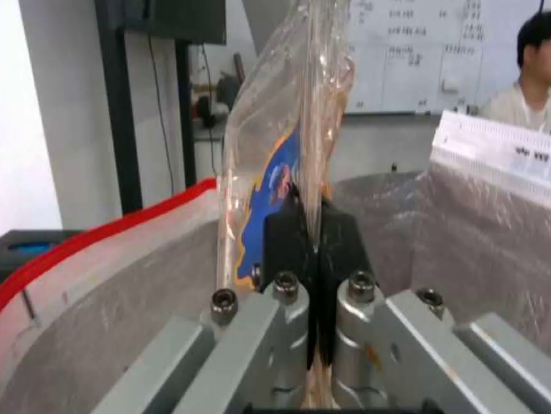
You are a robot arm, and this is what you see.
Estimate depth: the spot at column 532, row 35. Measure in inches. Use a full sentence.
The distance between the lens and the spot at column 532, row 35 is 64.9 in.
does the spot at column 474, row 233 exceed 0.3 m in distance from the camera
no
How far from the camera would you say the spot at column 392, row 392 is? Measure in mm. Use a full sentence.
Along the camera's viewing axis, the spot at column 392, row 392 is 79 mm out.
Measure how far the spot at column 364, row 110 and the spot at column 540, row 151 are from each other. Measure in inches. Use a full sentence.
The estimated distance from the spot at column 540, row 151 to the spot at column 364, row 110 is 108.4 in.
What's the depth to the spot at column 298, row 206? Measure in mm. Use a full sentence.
From where the picture was taken, the spot at column 298, row 206 is about 127 mm away.
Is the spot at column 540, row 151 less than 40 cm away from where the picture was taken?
yes
